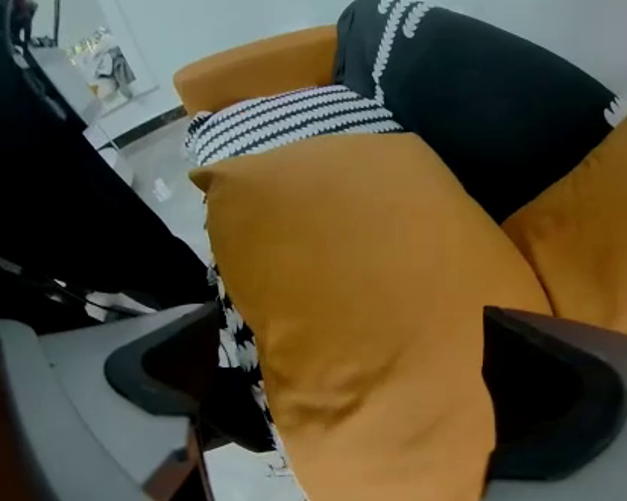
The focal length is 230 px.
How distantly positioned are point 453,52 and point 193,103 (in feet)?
2.45

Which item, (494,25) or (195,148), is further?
(195,148)

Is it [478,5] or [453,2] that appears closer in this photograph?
[478,5]

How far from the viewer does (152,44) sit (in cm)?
85.5

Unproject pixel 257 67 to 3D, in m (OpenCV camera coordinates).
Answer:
(-0.193, -0.555, 0.564)

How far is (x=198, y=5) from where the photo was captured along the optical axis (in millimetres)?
753

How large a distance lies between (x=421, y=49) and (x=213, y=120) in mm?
632

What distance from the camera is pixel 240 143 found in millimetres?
545

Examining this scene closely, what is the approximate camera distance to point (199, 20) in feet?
2.73

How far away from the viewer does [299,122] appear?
54.7 cm

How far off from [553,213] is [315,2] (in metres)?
1.27

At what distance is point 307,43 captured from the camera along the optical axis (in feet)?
1.77

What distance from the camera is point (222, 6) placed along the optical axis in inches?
31.64

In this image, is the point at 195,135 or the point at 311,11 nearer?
the point at 195,135

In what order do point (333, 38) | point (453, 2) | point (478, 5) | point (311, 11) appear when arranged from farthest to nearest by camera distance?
point (311, 11) → point (333, 38) → point (453, 2) → point (478, 5)

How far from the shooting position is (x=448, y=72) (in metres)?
0.34

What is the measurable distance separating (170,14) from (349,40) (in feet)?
3.69

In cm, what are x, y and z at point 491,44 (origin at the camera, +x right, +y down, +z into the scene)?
(33.5, -37.2, 24.1)

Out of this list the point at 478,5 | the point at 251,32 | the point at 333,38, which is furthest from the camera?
the point at 251,32

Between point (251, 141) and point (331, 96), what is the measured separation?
0.31 metres

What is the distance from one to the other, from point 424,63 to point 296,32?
46.2 centimetres

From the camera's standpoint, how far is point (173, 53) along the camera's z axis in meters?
0.95

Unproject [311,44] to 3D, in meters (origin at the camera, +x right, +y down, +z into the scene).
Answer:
(-0.022, -0.647, 0.546)
